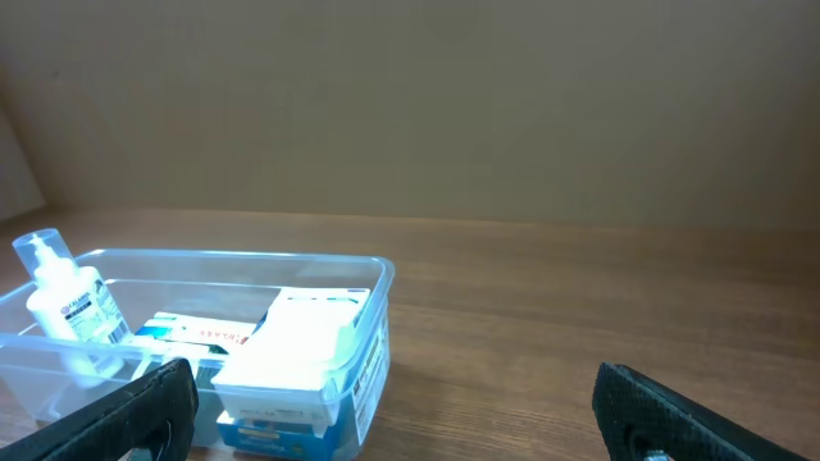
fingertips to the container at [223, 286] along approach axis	26.6 cm
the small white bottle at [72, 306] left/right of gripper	left
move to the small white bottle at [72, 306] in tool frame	27.4 cm to the left, 12.6 cm down, 20.6 cm forward
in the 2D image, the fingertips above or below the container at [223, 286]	below
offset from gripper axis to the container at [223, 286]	17.7 cm to the left, 14.4 cm down
